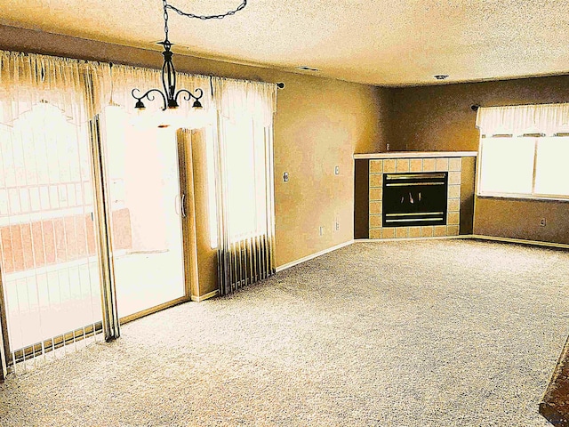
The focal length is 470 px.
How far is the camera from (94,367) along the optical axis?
334 centimetres

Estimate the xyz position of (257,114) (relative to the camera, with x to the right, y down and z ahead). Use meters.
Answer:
(-0.29, -1.06, 4.96)

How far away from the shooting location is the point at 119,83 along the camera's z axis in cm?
363

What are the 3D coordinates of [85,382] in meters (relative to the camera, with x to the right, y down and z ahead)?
(-1.34, 1.14, 3.14)

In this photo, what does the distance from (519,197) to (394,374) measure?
15.6ft

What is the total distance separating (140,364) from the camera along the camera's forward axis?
3371 mm

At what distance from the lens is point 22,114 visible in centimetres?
310

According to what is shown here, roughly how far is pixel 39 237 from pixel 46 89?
1026mm

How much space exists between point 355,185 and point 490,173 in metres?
2.09

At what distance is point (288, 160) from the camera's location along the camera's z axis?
5645 mm

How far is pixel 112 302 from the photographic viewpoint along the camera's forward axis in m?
3.79

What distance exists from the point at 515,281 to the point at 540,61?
236cm

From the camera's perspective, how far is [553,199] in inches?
258

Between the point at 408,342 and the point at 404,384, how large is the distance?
64 cm

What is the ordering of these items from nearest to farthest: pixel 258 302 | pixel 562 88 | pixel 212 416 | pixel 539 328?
1. pixel 212 416
2. pixel 539 328
3. pixel 258 302
4. pixel 562 88

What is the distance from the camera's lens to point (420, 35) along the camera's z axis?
3457mm

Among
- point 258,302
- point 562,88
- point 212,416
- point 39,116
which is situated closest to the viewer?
point 212,416

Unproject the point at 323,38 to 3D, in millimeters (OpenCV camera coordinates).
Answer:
(296, -1337, 3562)

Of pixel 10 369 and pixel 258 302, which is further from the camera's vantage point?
pixel 258 302

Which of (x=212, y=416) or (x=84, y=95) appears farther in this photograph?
(x=84, y=95)

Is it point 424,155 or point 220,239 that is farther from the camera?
point 424,155

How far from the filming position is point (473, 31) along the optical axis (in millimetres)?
3367

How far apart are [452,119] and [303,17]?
506cm
